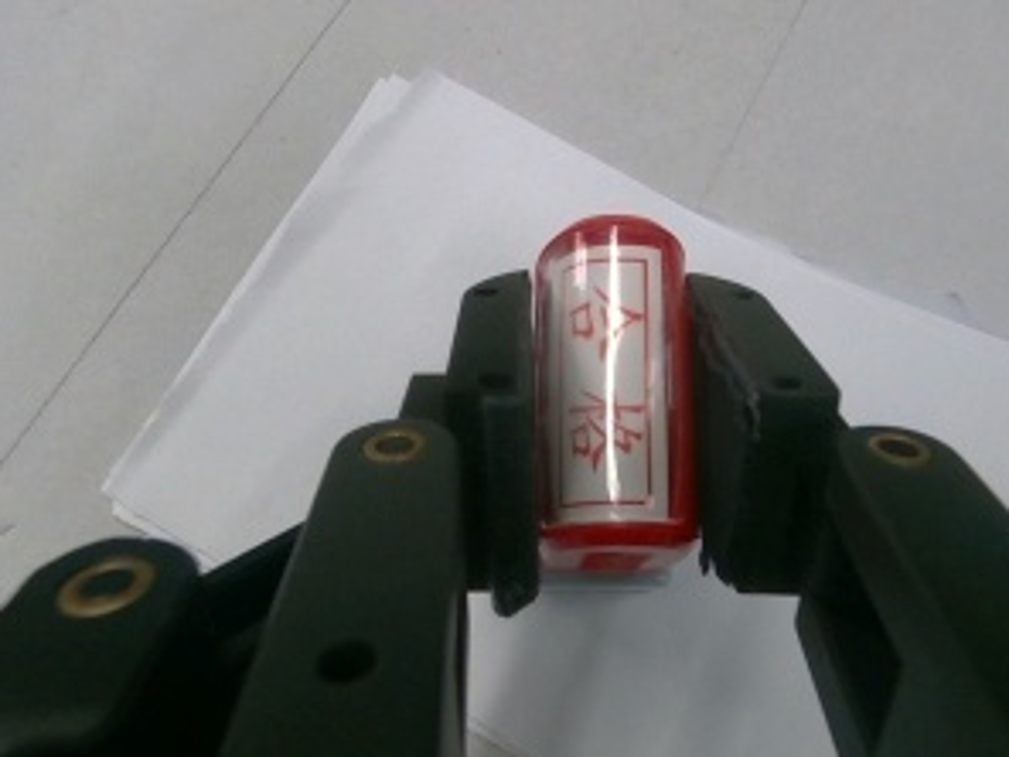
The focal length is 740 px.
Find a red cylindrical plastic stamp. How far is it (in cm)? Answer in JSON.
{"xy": [611, 356], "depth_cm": 10.2}
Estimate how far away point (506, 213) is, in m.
0.149
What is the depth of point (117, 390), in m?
0.139
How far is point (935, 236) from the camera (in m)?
0.153
